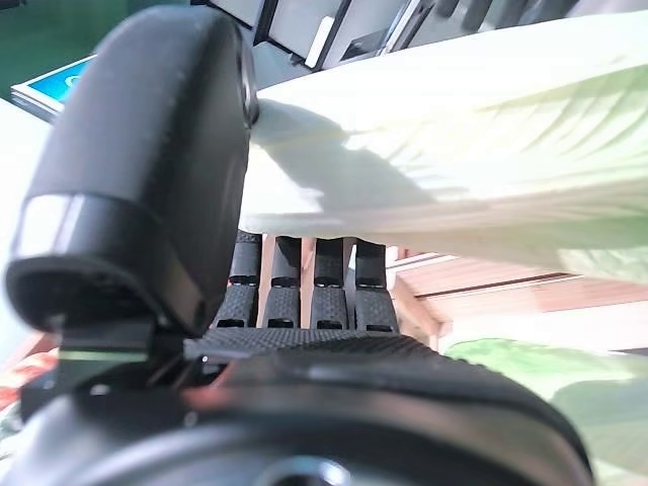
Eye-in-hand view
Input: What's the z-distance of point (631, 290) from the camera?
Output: About 34.6 centimeters.
